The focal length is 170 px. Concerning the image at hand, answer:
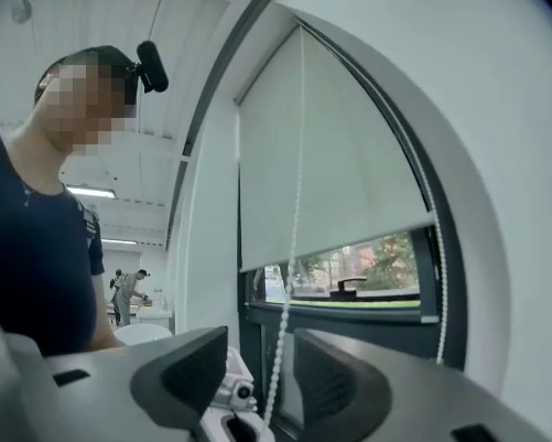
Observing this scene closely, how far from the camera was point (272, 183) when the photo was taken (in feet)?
2.16

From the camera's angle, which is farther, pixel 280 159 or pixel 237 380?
pixel 280 159

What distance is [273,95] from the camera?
0.78 meters

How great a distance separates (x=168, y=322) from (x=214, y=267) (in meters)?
2.00

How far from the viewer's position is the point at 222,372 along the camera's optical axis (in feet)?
0.26

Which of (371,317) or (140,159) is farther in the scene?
(140,159)

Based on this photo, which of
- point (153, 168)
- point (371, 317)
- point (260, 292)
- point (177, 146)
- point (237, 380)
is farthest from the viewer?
point (153, 168)

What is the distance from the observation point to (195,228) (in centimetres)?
69.3

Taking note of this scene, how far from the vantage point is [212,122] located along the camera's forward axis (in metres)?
0.96

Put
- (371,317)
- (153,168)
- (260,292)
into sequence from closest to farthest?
(371,317), (260,292), (153,168)

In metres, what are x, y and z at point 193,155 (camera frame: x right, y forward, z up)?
(-0.906, 1.709, 0.756)

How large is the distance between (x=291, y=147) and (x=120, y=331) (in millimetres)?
2338

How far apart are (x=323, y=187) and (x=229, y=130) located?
2.880ft

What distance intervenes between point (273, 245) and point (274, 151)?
0.39 m

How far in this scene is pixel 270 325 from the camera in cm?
54.9

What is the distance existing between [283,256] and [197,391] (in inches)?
19.43

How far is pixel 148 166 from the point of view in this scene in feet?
6.50

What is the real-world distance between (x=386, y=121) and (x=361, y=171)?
0.13 m

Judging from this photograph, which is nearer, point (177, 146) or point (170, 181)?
point (177, 146)

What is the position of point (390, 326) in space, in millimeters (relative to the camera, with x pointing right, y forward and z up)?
(242, 264, -206)

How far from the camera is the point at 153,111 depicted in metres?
1.34

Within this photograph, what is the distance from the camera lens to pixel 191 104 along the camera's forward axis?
1.23 meters

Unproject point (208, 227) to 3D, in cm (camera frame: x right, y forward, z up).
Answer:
(-31.1, 73.3, -2.5)
